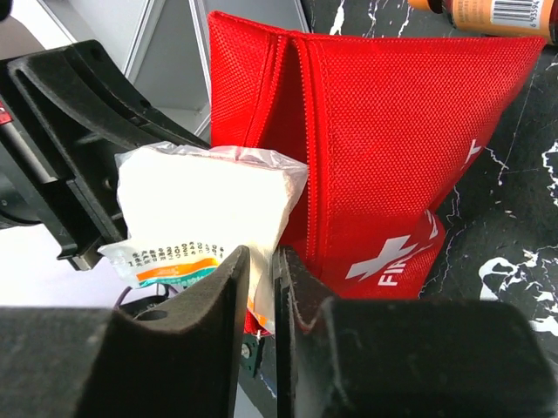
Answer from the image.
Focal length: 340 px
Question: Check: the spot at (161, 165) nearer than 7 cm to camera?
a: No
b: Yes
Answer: a

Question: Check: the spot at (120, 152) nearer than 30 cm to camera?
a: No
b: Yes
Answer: b

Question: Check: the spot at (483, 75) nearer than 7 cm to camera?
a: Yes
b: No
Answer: b

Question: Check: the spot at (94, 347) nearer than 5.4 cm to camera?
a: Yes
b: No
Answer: a

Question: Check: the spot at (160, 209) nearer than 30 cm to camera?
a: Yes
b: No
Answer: a

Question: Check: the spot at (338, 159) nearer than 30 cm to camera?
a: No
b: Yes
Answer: b

